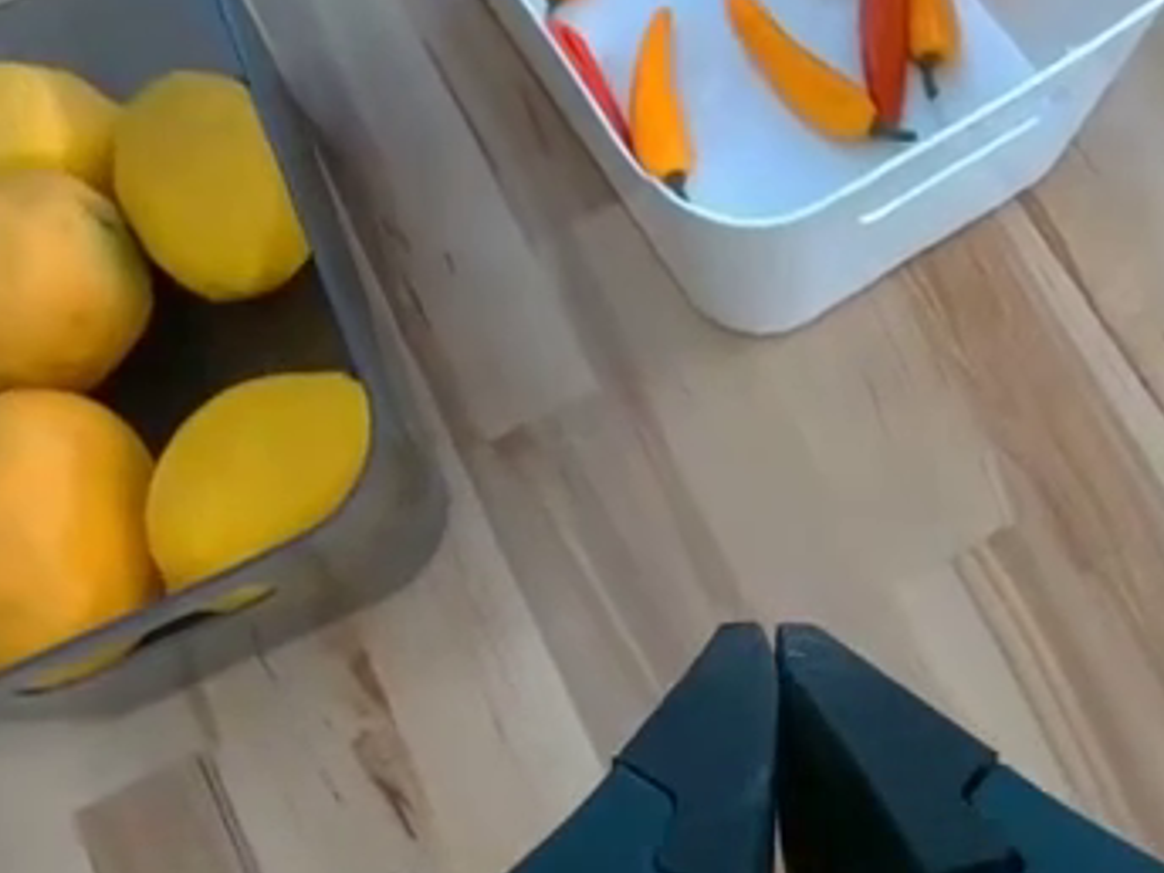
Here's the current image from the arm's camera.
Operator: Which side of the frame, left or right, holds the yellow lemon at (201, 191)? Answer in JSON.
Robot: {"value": "left"}
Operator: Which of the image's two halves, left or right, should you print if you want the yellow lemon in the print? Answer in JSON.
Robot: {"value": "left"}
